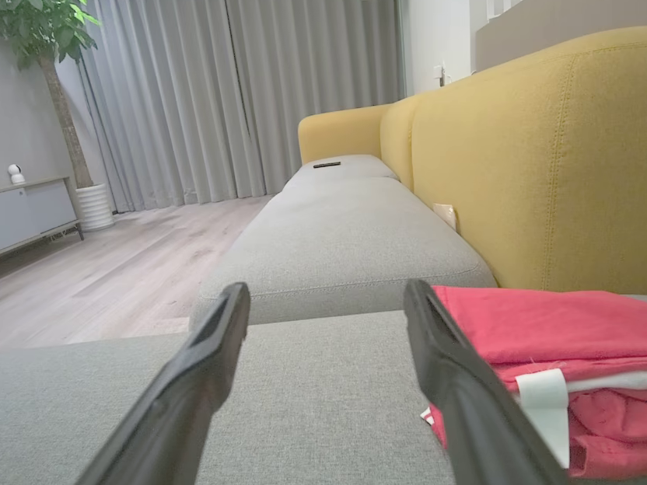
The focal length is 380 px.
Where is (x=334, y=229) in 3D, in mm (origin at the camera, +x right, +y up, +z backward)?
(26, 28, -869)

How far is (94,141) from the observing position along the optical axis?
378.2cm

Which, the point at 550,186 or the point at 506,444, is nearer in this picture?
the point at 506,444

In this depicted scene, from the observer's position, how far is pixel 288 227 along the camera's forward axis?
3.093 ft

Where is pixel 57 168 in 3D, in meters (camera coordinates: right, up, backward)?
(-2.216, 0.618, -3.177)

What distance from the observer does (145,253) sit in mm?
2321

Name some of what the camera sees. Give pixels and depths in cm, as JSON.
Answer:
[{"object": "garment", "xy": [608, 371], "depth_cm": 21.4}, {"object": "yellow backrest", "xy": [570, 154], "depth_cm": 52.6}]

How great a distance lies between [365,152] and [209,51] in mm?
1883

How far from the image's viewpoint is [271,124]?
3754 millimetres

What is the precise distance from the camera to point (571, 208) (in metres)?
0.54

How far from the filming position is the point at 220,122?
3763 millimetres

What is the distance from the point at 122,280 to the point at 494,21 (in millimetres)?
1975

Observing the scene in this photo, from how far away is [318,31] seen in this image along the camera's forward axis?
138.55 inches

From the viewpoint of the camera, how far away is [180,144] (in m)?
3.84

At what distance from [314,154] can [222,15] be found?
167.3cm

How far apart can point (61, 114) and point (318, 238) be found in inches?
131.01

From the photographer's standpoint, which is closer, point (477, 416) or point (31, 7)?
point (477, 416)

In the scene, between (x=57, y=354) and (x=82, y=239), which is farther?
(x=82, y=239)
